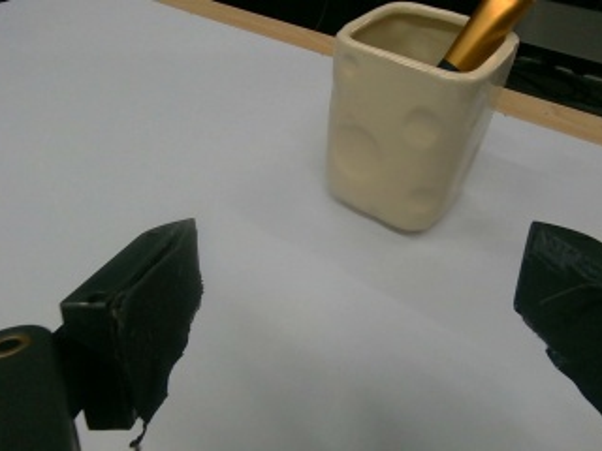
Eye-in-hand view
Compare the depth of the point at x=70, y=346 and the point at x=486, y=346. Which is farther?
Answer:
point at x=486, y=346
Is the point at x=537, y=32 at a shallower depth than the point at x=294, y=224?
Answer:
no
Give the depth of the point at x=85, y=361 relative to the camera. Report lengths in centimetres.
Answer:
6.5
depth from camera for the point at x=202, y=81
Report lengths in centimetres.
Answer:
39.5
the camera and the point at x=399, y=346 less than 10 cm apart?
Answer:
no
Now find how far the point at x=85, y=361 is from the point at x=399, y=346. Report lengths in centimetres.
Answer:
16.8
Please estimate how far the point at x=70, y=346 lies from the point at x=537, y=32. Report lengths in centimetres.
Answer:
182.6
